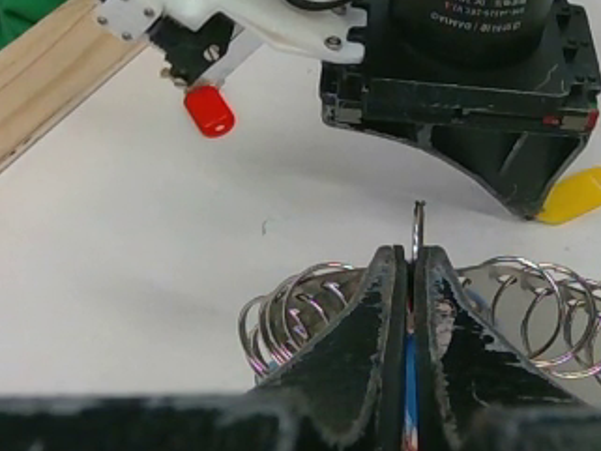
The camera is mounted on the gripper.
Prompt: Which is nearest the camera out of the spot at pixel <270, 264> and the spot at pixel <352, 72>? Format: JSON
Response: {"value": "spot at pixel <352, 72>"}

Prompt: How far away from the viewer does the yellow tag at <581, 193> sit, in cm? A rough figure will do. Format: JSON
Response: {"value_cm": 33}

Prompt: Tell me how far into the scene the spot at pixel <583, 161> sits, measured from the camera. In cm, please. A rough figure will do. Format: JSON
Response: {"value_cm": 35}

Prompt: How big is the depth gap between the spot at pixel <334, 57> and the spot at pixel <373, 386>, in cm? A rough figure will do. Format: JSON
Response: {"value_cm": 16}

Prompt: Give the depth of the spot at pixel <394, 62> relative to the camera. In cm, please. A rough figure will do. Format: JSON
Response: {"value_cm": 24}

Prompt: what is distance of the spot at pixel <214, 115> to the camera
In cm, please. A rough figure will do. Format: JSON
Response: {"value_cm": 44}

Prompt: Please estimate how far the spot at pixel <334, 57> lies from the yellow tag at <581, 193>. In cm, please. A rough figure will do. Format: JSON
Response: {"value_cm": 15}

